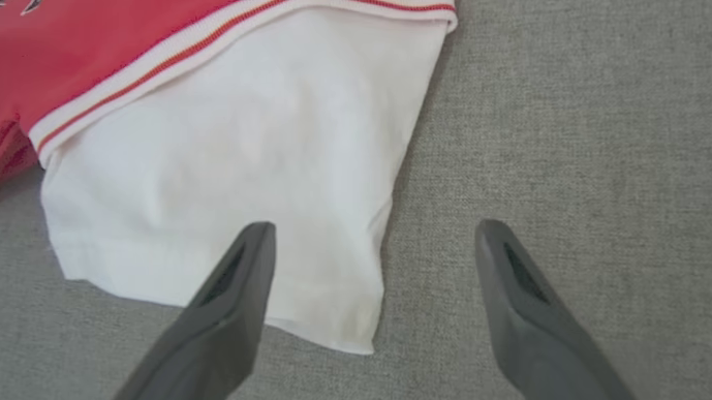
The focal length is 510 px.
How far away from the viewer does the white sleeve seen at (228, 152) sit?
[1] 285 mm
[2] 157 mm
[2] 157 mm

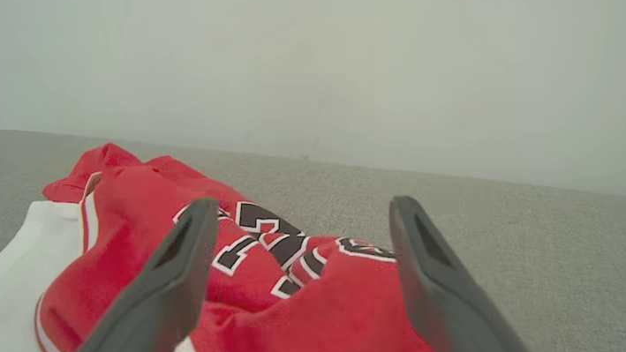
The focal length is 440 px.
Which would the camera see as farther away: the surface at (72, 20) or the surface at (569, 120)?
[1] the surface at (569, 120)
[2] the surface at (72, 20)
[2] the surface at (72, 20)

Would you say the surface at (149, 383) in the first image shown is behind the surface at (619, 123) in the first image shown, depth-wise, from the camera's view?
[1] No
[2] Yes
[1] No

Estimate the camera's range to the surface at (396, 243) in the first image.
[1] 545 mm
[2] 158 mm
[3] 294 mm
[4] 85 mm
[2] 158 mm

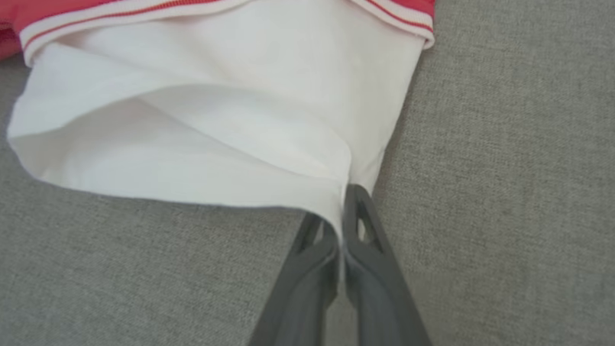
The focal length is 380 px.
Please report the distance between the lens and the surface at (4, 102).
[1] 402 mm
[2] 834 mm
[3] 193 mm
[3] 193 mm

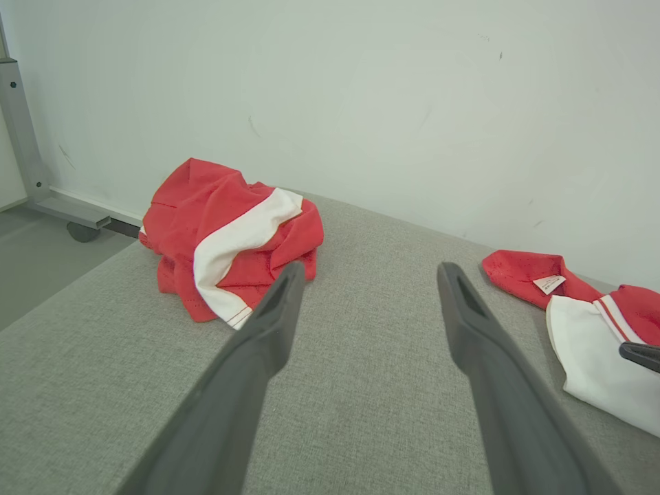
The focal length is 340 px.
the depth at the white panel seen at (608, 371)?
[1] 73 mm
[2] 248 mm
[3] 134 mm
[2] 248 mm

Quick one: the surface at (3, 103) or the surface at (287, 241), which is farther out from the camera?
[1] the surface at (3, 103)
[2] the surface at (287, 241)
[1] the surface at (3, 103)

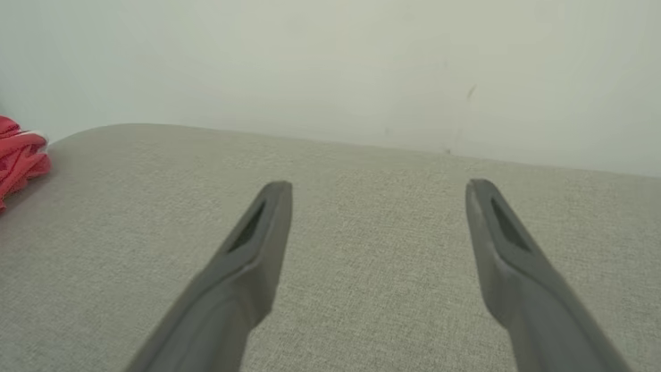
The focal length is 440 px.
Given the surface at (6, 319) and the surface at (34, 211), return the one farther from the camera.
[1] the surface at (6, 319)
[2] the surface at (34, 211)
[2] the surface at (34, 211)

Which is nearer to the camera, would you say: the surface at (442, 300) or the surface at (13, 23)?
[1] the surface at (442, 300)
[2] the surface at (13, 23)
[1] the surface at (442, 300)

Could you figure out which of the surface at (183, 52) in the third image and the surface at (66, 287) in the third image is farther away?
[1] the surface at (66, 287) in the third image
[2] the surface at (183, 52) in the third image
[1] the surface at (66, 287) in the third image

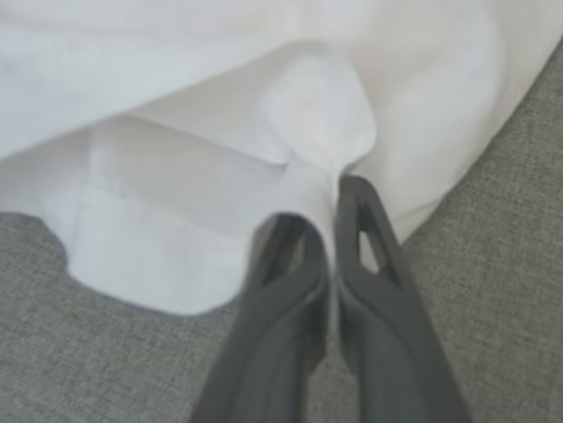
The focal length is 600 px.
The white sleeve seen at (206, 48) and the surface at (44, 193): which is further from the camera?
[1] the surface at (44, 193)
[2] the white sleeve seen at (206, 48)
[1] the surface at (44, 193)

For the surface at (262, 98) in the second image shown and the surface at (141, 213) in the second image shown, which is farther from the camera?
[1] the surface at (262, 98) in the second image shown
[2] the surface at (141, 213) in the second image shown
[1] the surface at (262, 98) in the second image shown

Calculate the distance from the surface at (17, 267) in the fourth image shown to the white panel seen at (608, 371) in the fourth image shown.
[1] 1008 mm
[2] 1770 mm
[1] 1008 mm

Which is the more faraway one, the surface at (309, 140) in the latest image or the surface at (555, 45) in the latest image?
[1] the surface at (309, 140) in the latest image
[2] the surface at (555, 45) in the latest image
[2] the surface at (555, 45) in the latest image

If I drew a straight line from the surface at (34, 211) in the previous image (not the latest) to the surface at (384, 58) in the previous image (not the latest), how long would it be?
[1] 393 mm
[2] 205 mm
[1] 393 mm

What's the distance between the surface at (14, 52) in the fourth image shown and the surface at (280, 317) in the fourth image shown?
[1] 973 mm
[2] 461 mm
[1] 973 mm

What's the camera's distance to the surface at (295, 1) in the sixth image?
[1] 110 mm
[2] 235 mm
[1] 110 mm

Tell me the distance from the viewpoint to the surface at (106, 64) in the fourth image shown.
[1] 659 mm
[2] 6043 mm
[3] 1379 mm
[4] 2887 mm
[1] 659 mm

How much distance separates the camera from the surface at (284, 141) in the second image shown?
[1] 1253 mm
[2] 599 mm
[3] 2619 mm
[2] 599 mm

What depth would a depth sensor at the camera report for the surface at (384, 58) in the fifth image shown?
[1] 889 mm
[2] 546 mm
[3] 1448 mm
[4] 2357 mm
[2] 546 mm

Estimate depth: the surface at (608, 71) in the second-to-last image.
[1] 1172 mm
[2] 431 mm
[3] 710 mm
[2] 431 mm

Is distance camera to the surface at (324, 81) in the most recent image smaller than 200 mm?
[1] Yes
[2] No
[1] Yes

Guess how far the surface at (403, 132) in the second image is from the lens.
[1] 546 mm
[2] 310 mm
[1] 546 mm

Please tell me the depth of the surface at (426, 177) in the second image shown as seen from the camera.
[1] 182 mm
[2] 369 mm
[2] 369 mm

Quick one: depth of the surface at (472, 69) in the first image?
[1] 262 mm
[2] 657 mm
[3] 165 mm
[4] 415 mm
[3] 165 mm

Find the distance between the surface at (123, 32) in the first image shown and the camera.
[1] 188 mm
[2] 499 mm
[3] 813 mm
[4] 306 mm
[1] 188 mm

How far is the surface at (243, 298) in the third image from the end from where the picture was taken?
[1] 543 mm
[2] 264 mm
[2] 264 mm

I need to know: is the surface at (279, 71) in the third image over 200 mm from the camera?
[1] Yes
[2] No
[2] No

